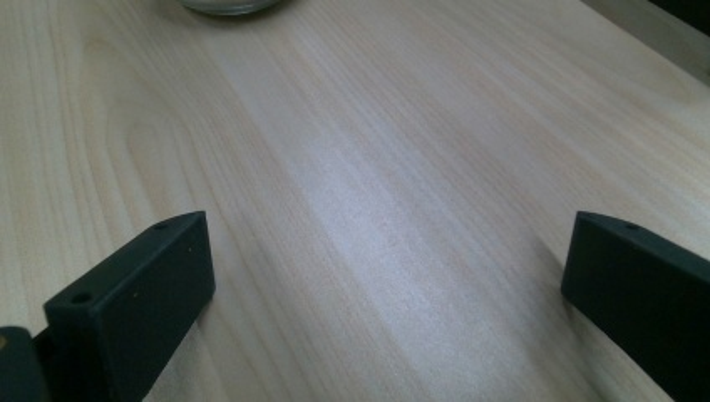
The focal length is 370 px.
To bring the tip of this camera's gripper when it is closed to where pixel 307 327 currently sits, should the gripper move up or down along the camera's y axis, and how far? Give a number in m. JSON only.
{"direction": "down", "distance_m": 0.037}

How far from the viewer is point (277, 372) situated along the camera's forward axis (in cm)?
11.8

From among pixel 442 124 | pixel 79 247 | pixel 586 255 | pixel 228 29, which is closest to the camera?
pixel 586 255

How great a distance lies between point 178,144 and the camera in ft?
0.549

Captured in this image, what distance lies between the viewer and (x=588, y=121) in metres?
0.175

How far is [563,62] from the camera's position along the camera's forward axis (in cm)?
19.5

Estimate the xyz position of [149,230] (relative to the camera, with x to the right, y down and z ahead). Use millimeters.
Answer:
(-47, 7, 84)

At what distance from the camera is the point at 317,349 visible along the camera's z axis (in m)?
0.122

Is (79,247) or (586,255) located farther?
(79,247)

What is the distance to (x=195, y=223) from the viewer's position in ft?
0.287

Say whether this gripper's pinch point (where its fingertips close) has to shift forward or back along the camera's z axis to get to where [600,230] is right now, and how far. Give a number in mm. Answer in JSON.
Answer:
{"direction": "back", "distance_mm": 27}

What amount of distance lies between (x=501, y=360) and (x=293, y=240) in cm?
8.5

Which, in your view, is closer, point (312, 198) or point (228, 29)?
point (312, 198)

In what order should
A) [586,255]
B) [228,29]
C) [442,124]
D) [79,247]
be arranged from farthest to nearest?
[228,29] > [442,124] > [79,247] > [586,255]

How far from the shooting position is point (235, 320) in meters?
0.126

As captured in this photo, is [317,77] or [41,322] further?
[317,77]

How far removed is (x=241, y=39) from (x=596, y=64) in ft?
0.643

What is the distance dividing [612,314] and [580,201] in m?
0.080

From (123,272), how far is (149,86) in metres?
0.155

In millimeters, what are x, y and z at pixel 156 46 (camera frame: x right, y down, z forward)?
(-111, -87, 203)

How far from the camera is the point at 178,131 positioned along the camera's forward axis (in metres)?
0.172

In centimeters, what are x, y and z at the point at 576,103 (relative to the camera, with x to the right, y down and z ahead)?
(11.1, -4.9, 18.1)

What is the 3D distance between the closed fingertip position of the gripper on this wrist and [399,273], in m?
0.032

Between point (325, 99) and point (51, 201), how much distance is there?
0.128m

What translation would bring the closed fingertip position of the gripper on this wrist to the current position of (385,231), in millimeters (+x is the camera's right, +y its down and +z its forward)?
(4, 6, 32)

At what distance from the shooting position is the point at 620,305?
3.22 inches

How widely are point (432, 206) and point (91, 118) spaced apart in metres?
0.168
